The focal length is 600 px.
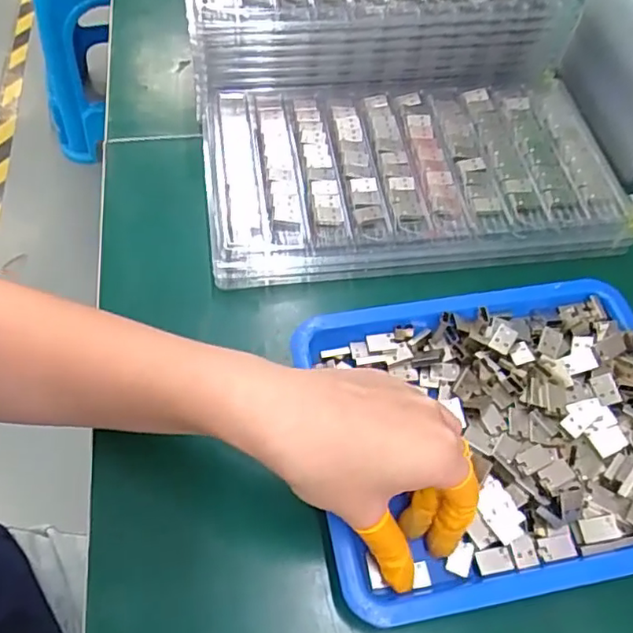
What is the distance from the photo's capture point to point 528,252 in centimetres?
42.2

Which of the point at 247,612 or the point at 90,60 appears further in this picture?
the point at 90,60

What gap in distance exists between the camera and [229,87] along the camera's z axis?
1.539 ft

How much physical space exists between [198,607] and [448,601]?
0.124m

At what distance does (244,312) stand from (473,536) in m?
0.205

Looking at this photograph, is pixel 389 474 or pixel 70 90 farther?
pixel 70 90

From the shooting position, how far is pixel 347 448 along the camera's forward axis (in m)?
0.254

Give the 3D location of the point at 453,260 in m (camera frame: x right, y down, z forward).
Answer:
(0.095, -0.039, 0.416)

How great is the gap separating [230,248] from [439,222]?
0.477ft

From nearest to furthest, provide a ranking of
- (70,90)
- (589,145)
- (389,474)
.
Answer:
1. (389,474)
2. (589,145)
3. (70,90)

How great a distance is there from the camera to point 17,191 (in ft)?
5.650

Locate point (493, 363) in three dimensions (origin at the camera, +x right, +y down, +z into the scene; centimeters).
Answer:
(10.5, 2.8, 35.5)

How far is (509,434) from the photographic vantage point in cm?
34.3

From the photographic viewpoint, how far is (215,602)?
0.983ft

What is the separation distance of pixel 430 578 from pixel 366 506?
7.2 centimetres

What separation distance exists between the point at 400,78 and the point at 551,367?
272 millimetres

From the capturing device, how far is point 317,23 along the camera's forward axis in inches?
17.17

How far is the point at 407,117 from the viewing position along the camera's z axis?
465 mm

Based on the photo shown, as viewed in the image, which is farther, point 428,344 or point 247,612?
point 428,344

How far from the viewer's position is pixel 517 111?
476 millimetres

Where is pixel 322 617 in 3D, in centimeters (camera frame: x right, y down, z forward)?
(0.3, 15.2, 29.8)

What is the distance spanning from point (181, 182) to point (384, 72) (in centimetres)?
18.5

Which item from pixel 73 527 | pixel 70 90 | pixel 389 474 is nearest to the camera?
pixel 389 474
